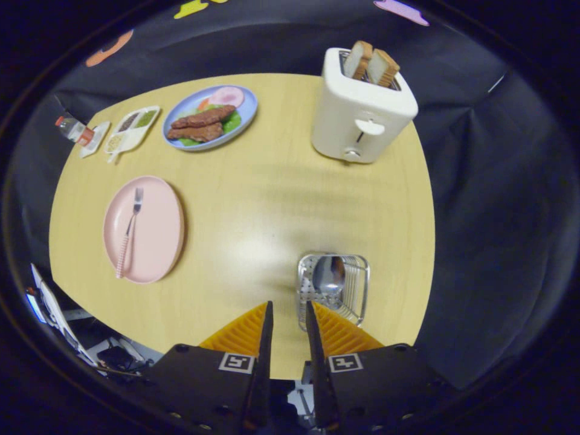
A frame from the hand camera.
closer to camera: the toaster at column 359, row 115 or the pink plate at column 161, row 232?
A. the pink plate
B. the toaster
B. the toaster
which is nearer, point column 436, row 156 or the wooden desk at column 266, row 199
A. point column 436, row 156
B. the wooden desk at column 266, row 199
B. the wooden desk at column 266, row 199
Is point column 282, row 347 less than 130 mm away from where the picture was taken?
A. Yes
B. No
B. No
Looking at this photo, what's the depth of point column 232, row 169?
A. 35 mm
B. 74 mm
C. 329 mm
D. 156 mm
C. 329 mm
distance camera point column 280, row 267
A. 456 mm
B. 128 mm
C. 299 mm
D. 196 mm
C. 299 mm
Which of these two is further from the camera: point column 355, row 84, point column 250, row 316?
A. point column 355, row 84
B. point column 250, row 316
A. point column 355, row 84
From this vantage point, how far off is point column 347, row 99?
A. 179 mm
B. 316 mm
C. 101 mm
A. 179 mm
